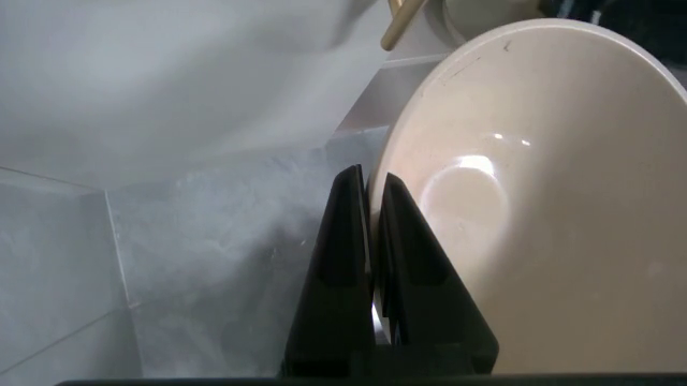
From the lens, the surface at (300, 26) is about 24.2 centimeters away.
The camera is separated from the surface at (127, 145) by 41.2 centimeters.
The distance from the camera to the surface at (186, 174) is 67.6 centimeters.
